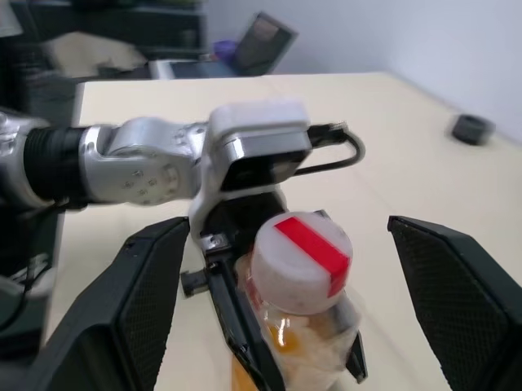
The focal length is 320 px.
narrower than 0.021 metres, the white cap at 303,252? no
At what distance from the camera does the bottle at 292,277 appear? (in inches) 5 inches.
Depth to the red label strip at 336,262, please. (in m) The depth is 0.12 metres.
